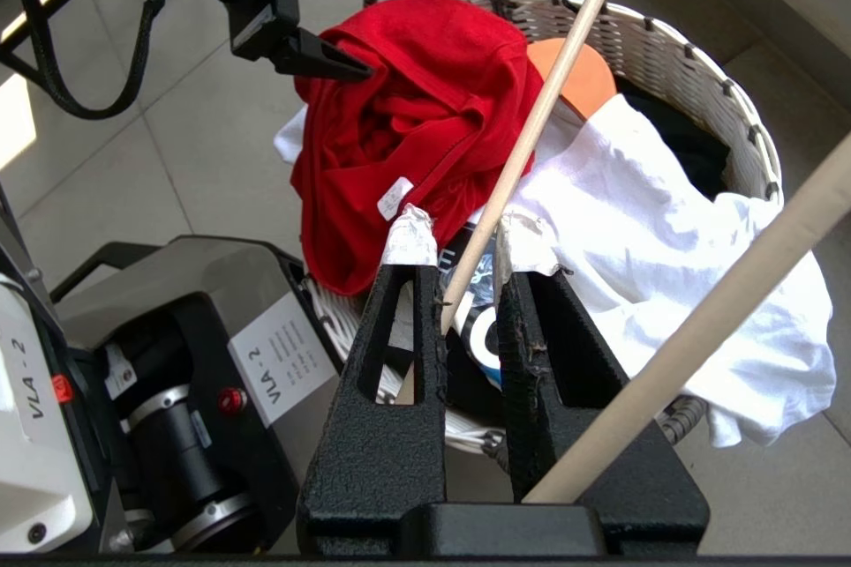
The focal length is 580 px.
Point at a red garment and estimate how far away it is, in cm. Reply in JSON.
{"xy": [424, 124], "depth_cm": 39.2}
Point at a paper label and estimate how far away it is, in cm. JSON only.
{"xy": [278, 354], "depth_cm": 57.3}
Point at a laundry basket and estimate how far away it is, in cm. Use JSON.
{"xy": [651, 54], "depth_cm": 43.4}
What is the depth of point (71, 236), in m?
1.10
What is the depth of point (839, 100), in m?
0.64
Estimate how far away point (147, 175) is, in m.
1.06
